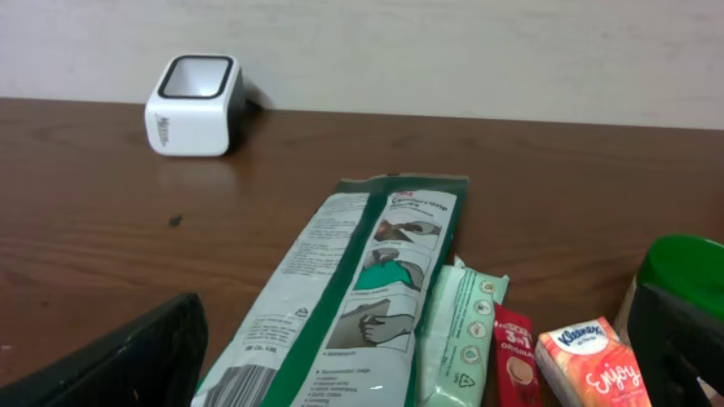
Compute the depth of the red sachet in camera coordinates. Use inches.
Roughly 11.3 in
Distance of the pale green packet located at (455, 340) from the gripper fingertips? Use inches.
Roughly 7.4 in
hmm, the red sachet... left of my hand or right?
Right
